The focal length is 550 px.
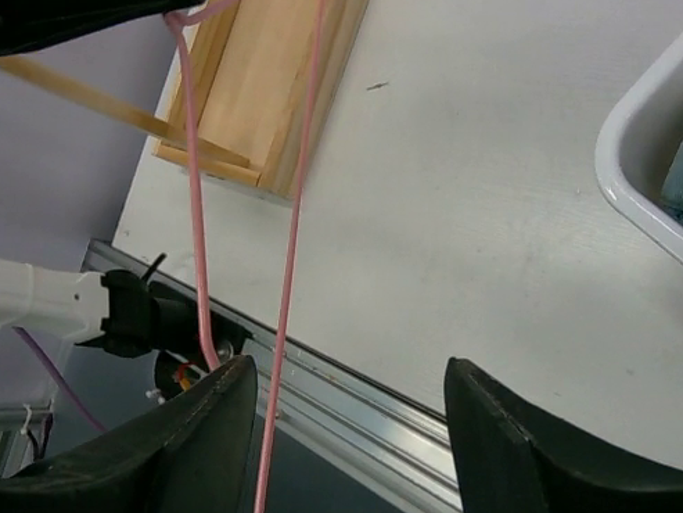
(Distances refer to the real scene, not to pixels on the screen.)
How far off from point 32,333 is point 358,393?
0.581 metres

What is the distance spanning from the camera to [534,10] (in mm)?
504

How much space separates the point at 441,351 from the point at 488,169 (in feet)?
0.560

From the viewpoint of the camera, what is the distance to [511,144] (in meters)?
0.490

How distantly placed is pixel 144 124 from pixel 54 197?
334 millimetres

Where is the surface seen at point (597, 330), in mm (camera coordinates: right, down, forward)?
(199, 57, 416)

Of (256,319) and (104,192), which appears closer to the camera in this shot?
(256,319)

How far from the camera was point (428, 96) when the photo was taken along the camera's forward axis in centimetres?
55.4

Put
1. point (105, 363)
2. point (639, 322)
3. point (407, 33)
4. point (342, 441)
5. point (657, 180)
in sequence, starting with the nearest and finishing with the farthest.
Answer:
point (657, 180) → point (639, 322) → point (342, 441) → point (407, 33) → point (105, 363)

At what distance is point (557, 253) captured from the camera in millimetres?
447

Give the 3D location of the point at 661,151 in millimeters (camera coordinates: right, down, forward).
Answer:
(172, -56, 290)

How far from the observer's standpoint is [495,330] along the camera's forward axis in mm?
465

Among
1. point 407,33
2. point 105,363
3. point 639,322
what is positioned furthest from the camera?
point 105,363

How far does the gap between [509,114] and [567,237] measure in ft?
0.426

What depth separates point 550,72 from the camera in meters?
0.482

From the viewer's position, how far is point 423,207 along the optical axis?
1.745ft

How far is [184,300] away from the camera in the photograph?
0.697 meters

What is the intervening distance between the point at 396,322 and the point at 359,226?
112 millimetres

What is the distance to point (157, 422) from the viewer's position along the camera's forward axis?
3.66 inches

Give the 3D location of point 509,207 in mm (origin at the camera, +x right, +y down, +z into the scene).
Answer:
(148, -43, 480)

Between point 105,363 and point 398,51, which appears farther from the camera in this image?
point 105,363

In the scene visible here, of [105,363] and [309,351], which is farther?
[105,363]

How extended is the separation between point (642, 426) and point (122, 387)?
65.5 centimetres
